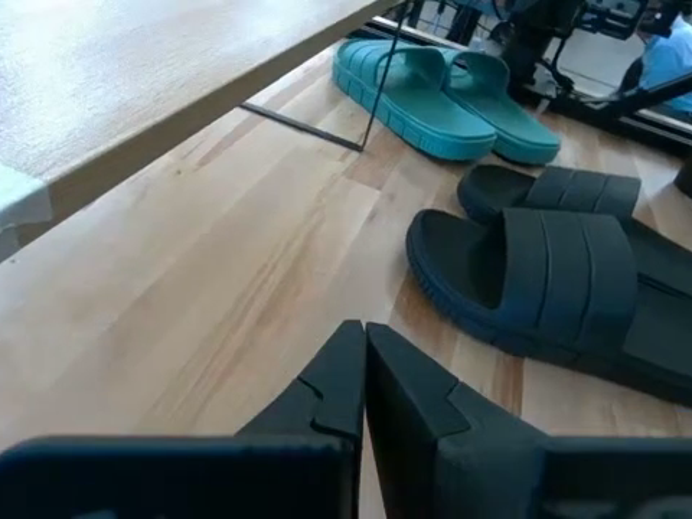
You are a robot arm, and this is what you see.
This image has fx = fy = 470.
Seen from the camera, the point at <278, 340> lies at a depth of 25 centimeters.
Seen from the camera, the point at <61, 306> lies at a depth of 23 centimeters.
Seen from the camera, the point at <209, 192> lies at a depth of 33 centimeters.
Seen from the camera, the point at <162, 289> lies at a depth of 26 centimeters.
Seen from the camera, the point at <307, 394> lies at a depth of 7 centimeters.
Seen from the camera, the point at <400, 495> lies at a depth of 7 centimeters.
